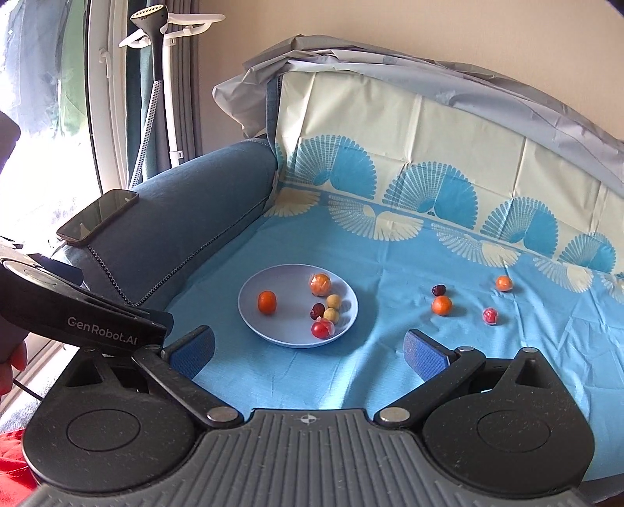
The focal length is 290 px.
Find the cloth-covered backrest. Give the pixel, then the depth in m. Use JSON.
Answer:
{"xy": [428, 148], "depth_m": 0.667}

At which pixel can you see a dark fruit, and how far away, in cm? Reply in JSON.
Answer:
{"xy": [438, 290], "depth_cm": 50.9}

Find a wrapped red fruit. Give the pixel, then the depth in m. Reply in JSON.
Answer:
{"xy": [490, 316], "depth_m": 0.442}

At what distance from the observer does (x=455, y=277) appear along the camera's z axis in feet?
1.841

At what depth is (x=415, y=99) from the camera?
2.065 feet

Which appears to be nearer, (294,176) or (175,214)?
(175,214)

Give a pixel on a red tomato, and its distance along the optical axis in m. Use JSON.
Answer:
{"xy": [320, 330], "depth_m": 0.412}

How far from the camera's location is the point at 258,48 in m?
0.814

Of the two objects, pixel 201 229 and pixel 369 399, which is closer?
pixel 369 399

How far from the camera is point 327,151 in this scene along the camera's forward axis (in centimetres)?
74.2

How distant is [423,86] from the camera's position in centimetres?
59.4

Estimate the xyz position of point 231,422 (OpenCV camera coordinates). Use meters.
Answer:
(-0.017, 0.035, 0.055)

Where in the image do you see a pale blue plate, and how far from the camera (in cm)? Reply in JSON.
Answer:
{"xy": [289, 280], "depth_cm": 51.7}

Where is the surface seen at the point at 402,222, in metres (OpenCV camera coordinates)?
(0.238, -0.102, 0.728)

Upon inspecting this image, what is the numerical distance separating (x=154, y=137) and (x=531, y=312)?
3.830ft

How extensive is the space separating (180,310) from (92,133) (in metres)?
0.941

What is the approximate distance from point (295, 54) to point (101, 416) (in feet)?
2.863

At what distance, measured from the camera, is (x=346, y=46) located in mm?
648

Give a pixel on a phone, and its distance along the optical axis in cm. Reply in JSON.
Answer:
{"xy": [98, 216], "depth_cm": 36.6}

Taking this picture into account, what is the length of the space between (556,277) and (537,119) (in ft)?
1.380

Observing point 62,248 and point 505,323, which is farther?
point 505,323

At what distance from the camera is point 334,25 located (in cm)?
70.0

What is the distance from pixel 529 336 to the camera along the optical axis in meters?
0.418
